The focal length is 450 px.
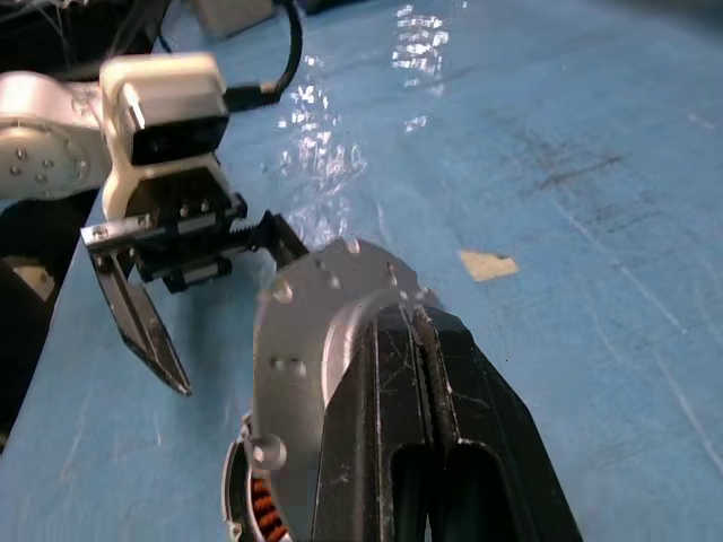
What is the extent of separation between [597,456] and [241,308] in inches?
7.46

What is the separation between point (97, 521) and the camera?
0.639 feet

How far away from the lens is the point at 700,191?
0.25 metres

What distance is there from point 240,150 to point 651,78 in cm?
34.3

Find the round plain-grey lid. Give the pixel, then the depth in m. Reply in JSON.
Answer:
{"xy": [329, 328], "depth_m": 0.102}

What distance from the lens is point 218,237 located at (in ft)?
0.77

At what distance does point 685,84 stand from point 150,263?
0.39 metres

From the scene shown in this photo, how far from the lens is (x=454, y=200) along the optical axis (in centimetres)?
29.1

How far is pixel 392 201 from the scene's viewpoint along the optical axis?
0.998ft

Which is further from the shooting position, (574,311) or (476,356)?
(574,311)

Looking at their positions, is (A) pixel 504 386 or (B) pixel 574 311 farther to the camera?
(B) pixel 574 311

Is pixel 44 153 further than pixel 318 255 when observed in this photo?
Yes

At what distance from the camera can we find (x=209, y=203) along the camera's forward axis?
21.1cm

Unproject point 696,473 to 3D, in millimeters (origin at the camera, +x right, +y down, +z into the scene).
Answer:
(118, 69, 153)

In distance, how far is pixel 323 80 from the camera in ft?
1.53

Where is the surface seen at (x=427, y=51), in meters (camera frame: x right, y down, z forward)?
(0.075, -0.234, 0.464)

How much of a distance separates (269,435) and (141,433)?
0.17m

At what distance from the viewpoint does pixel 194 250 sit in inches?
8.91
